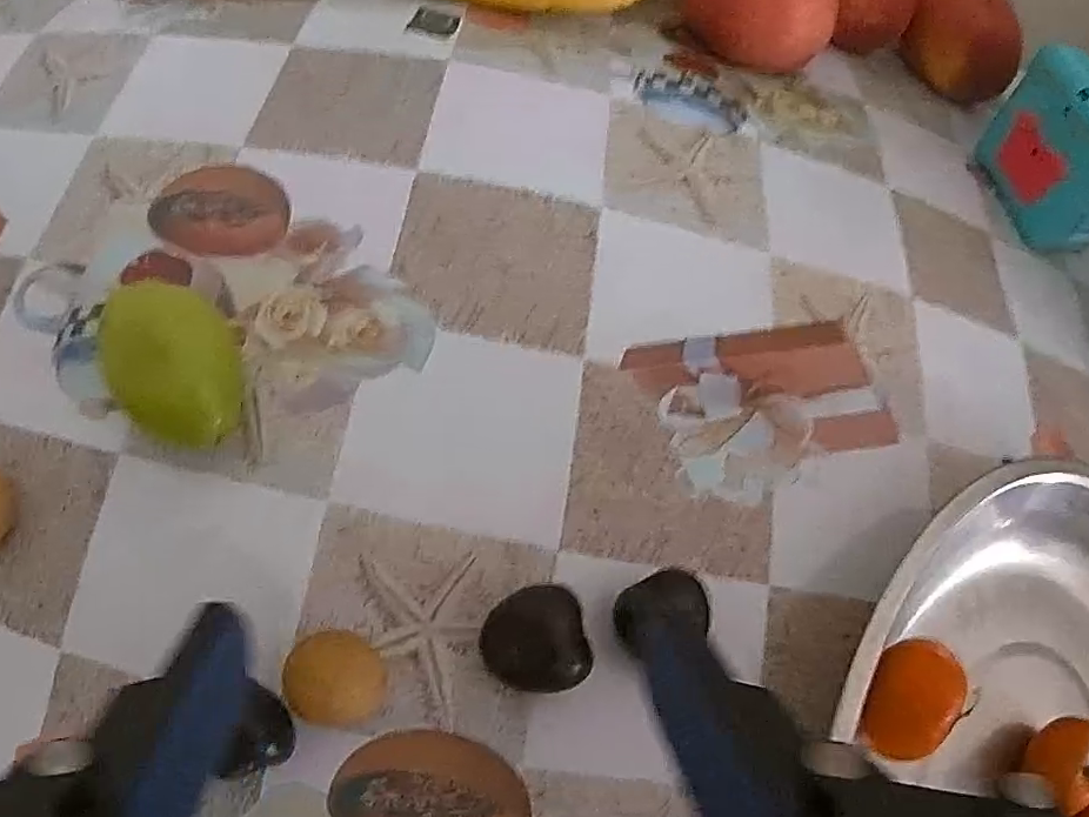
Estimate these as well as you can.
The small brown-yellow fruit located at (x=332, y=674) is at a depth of 0.163 meters.
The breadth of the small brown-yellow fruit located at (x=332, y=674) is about 0.025 meters.
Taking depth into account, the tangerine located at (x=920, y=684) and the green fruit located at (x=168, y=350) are 0.224 meters apart.
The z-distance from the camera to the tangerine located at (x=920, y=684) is 0.156 meters.
